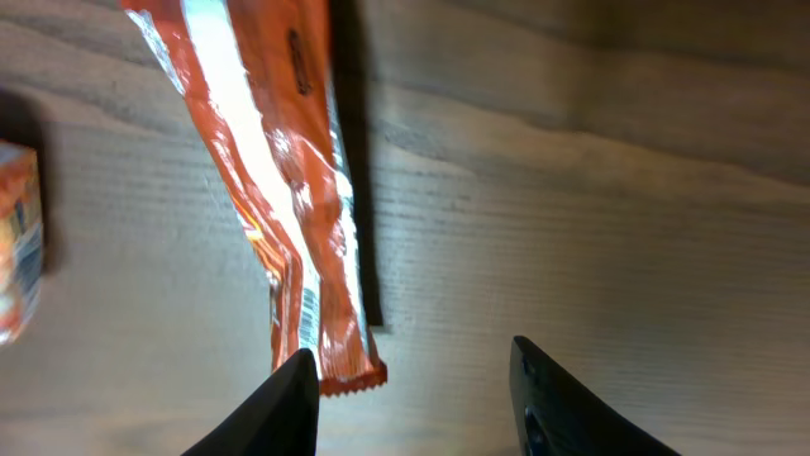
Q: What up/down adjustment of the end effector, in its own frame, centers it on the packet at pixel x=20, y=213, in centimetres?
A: up by 2.1 centimetres
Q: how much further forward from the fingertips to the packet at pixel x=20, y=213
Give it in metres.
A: about 0.046 metres
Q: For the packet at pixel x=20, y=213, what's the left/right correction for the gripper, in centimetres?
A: left by 12.1 centimetres
